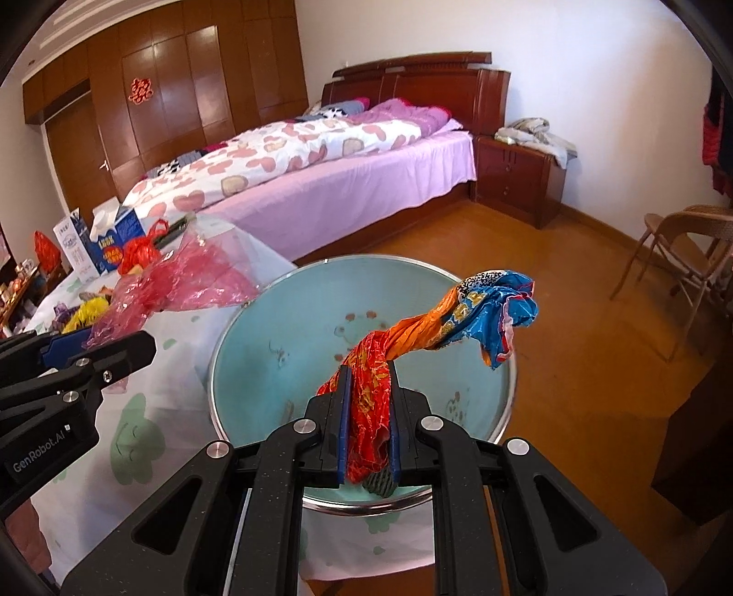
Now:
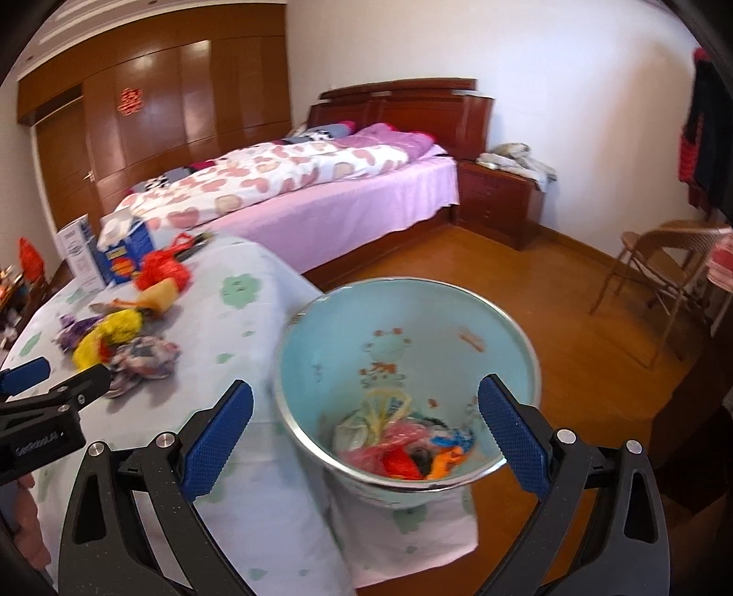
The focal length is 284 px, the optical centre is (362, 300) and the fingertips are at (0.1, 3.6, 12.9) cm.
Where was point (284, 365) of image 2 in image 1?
[226, 350]
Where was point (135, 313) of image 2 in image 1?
[103, 300]
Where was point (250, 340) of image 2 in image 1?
[197, 325]
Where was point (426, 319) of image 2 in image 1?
[403, 303]
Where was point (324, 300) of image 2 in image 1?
[282, 280]
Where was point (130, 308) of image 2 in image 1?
[101, 296]
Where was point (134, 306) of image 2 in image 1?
[107, 293]
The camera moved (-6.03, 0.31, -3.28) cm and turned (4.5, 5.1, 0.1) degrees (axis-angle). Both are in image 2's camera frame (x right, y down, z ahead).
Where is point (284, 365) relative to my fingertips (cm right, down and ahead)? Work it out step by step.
Same point in image 1: (226, 350)
Lens distortion: too large to triangulate
Depth ≈ 21.9 cm
Right of the camera ≈ -6.3 cm
Down from the camera ≈ 5.2 cm
Offset = (right, down, depth) - fingertips = (-6.3, 5.2, 21.9) - (0.1, 3.6, 12.9) = (-6.4, 1.6, 9.0) cm
Between the fingers? no
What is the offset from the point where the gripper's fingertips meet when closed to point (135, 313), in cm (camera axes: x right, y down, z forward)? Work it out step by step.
Same point in image 1: (103, 300)
Lens distortion: too large to triangulate
Depth ≈ 20.2 cm
Right of the camera ≈ -21.3 cm
Down from the camera ≈ 1.2 cm
Offset = (right, down, depth) - fingertips = (-21.3, 1.2, 20.2) - (0.1, 3.6, 12.9) = (-21.4, -2.4, 7.3) cm
Between the fingers? no
